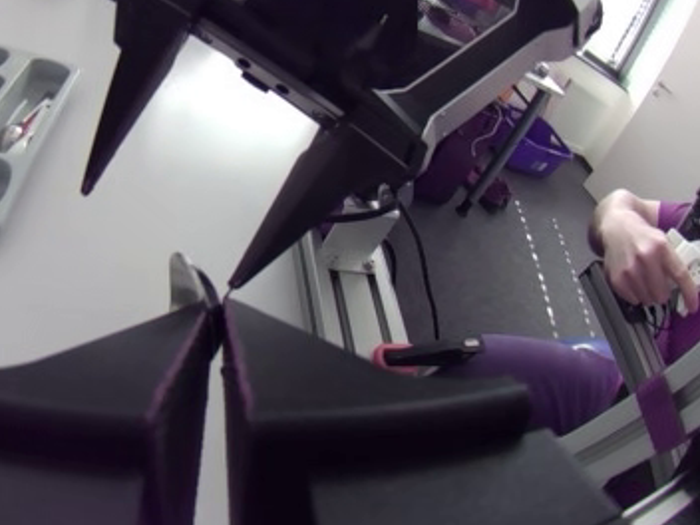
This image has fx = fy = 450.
Q: Of the two, point [482, 247] and point [253, 225], which is closest to the camera?
A: point [253, 225]
Q: What distance separates point [575, 162] from the camera? No need to be exact.
A: 332 centimeters
Q: Estimate depth: point [350, 164]. No need to be exact.
A: 18 centimeters
Q: Depth check: which is nearer the camera, point [581, 305] or point [573, 64]?
A: point [581, 305]
Q: What distance separates point [525, 156] from the camera? No need to be exact.
A: 247 centimeters
Q: distance from point [482, 247] to point [525, 156]? No need to be exact.
A: 90 centimeters
Q: Measure how far point [581, 305] and point [573, 64] are from each other. No need to be exact.
A: 170 centimeters
